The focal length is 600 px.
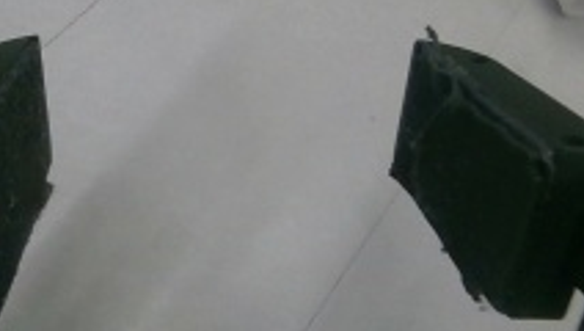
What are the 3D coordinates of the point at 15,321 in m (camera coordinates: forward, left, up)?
(0.119, 0.058, -0.033)

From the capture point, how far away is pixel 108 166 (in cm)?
13.7

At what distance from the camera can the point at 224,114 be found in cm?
15.0

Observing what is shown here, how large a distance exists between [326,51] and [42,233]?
3.50 inches

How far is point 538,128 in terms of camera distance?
0.281ft

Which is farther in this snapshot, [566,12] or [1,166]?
[566,12]

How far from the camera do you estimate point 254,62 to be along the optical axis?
0.521 feet

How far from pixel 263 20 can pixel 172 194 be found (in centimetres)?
5.7

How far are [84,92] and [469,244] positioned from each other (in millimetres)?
93

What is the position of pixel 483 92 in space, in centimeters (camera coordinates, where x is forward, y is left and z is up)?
(9.5, -2.8, 1.1)

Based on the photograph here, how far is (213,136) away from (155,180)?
0.02 m

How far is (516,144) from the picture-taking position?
0.09 m

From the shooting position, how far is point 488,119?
91 millimetres

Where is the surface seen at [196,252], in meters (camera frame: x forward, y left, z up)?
(0.136, 0.022, -0.020)

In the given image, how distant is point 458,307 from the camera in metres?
0.15

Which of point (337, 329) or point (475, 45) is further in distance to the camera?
point (475, 45)

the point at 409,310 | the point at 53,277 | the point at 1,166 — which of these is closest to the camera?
the point at 1,166

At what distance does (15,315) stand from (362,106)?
100 mm

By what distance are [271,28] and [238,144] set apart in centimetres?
3.7

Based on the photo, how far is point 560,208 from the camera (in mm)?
84

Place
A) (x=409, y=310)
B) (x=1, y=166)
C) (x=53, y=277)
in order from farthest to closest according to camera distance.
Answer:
(x=409, y=310), (x=53, y=277), (x=1, y=166)

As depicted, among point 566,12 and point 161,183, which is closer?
point 161,183

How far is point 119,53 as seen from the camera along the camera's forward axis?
147mm
